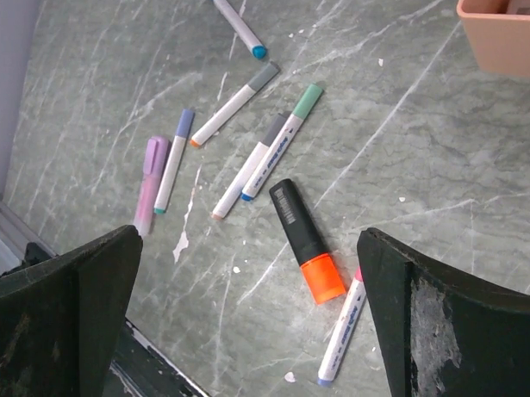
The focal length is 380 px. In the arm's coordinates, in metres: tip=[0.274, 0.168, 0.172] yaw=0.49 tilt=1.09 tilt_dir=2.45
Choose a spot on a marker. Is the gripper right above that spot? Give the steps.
Marker: pixel (270, 70)
Spot straight below the gripper: (385, 230)
Offset right in the image ~ -0.099 m
Offset up in the image ~ 0.146 m
Image right, in the arm's axes = (cos(yaw), sin(yaw)) = (cos(0.49), sin(0.49)) = (0.882, 0.471)
Image up, in the arm's axes = (-sin(yaw), cos(yaw)) = (-0.471, 0.882)
Move = offset right * image right + offset up * image up = -0.099 * (0.882, 0.471) + 0.146 * (-0.471, 0.882) = (-0.156, 0.082) m
Target = tip + move = (0.274, 0.168) + (-0.156, 0.082) = (0.118, 0.250) m
Distance to move = sqrt((-0.156)**2 + 0.082**2) = 0.176 m
Lined up (within 0.02 m)? 0.176 >= 0.02, so no
